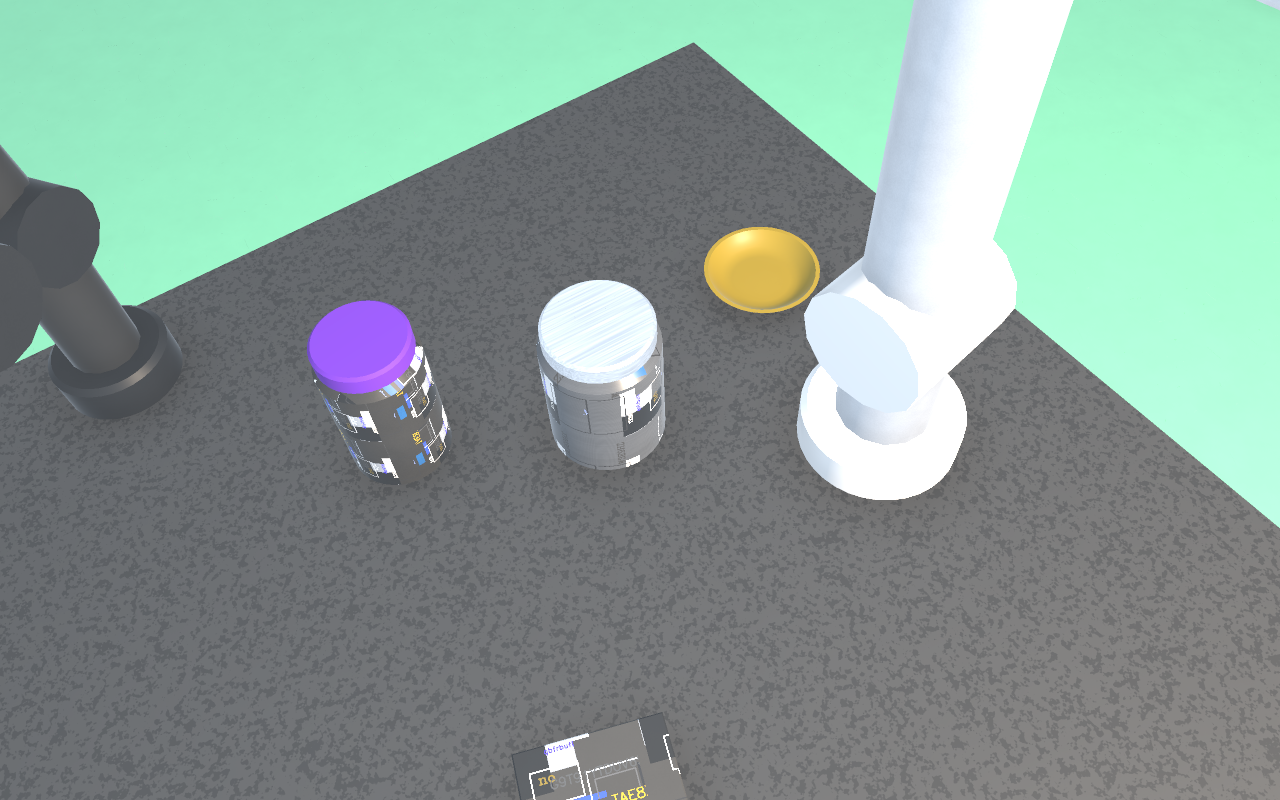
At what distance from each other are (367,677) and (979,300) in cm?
41.1

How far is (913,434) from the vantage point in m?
0.644

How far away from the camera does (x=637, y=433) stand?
2.146 feet

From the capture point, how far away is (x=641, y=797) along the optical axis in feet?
1.769

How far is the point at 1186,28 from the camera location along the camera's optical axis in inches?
76.97

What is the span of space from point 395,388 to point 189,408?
213 millimetres

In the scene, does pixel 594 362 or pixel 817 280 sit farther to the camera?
pixel 817 280

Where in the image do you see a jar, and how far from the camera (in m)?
(602, 373), 0.597 m

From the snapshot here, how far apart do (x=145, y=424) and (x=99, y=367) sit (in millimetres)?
49

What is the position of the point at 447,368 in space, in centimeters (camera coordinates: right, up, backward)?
(-13.8, 2.3, -74.0)

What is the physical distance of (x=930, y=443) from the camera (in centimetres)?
64.7

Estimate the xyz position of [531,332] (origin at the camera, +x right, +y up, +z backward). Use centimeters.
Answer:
(-7.9, 4.9, -75.6)

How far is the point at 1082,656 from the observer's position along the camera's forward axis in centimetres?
60.1

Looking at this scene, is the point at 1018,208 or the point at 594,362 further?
the point at 1018,208

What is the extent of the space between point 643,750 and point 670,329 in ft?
1.023

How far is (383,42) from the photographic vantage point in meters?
2.027

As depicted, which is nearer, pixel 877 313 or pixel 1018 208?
pixel 877 313

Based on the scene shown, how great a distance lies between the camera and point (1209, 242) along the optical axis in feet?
5.398
